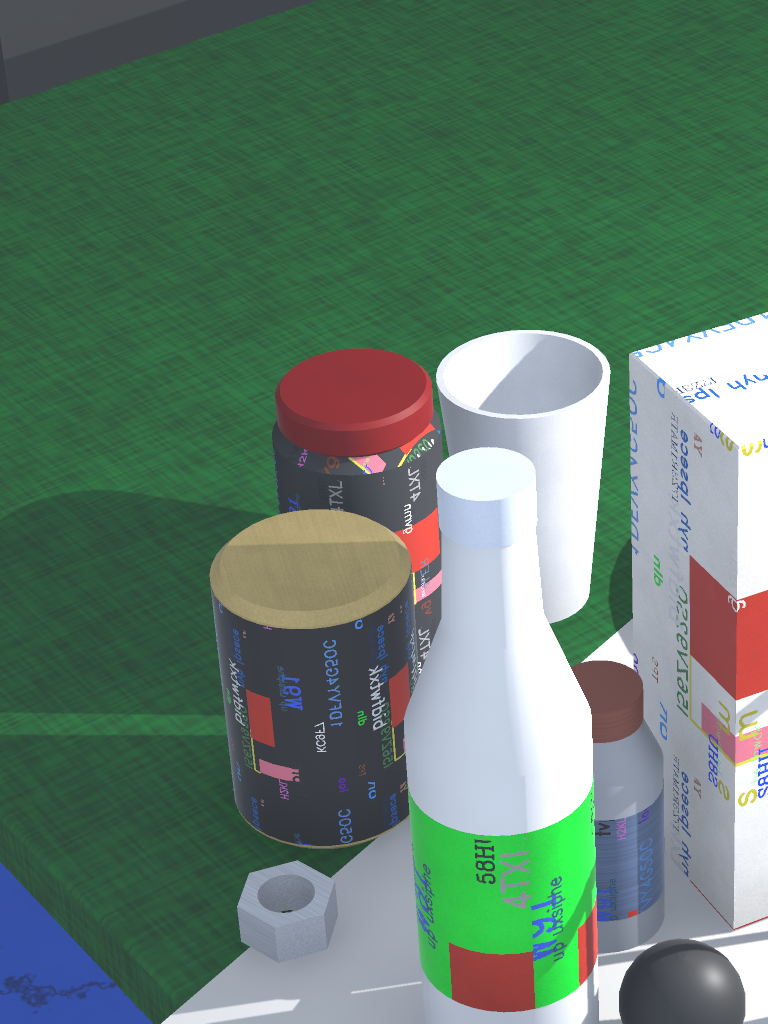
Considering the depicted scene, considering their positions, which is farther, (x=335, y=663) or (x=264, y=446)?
(x=264, y=446)

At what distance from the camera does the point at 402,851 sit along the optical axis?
1067 millimetres

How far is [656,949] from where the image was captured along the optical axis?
0.955 metres

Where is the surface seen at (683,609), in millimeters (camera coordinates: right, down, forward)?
(103, 34, 980)

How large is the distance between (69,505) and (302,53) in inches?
19.26

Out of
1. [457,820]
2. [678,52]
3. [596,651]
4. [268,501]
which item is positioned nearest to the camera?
[457,820]

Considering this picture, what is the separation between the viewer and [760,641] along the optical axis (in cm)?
95.3

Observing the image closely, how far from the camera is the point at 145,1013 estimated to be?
104.1 cm

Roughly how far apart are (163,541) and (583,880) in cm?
38.5

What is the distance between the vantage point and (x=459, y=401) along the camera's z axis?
113.0cm

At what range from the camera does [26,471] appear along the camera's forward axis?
130.9cm

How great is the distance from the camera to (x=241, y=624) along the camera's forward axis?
102.0cm

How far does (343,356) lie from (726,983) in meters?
0.302

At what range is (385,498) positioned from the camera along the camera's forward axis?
1.083 metres

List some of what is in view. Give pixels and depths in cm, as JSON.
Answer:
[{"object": "bottle", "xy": [500, 772], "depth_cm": 88.0}, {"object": "cup", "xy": [545, 439], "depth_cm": 112.4}]

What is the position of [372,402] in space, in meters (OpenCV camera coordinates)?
(-0.004, -0.042, 1.080)

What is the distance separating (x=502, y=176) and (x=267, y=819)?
56.0 centimetres

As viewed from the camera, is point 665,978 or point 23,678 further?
point 23,678
